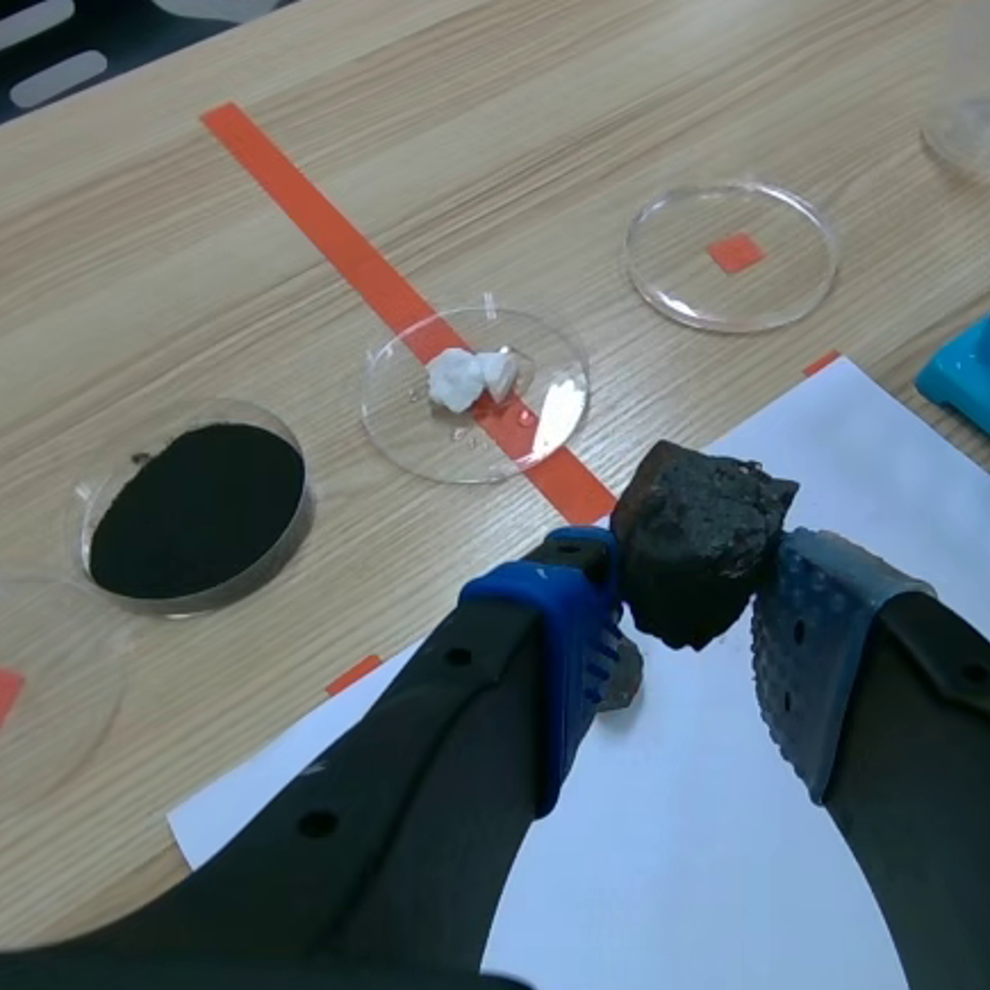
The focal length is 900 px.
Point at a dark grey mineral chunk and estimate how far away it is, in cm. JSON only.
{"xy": [699, 517], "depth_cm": 11.9}
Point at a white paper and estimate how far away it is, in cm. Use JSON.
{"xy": [688, 920], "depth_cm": 25.0}
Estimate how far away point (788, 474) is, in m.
0.325
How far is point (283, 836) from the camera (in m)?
0.073
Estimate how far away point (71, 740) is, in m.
0.282
